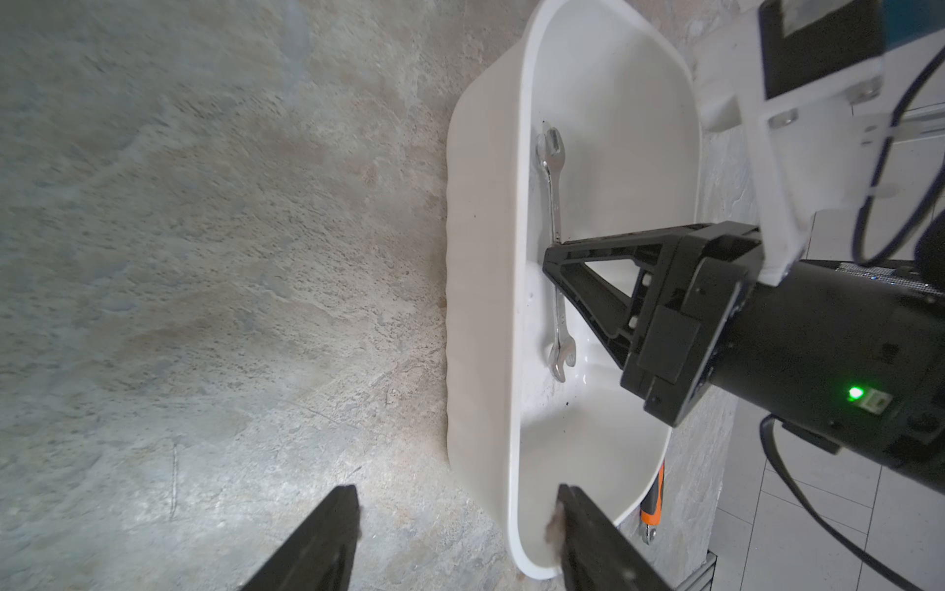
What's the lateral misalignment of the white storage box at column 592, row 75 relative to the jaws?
Roughly 6.9 centimeters right for the white storage box at column 592, row 75.

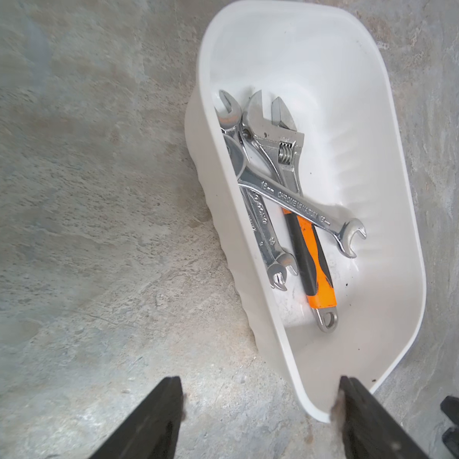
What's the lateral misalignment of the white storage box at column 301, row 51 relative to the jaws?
Roughly 2.8 centimeters right for the white storage box at column 301, row 51.

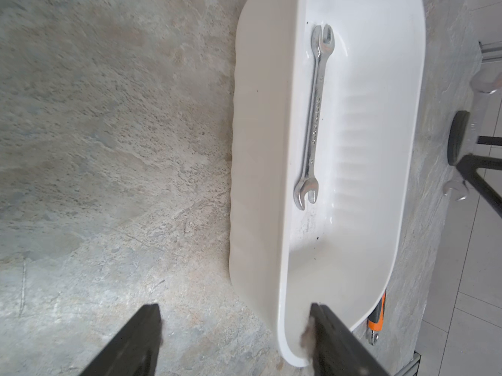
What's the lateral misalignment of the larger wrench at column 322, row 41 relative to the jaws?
Roughly 6.9 centimeters right for the larger wrench at column 322, row 41.

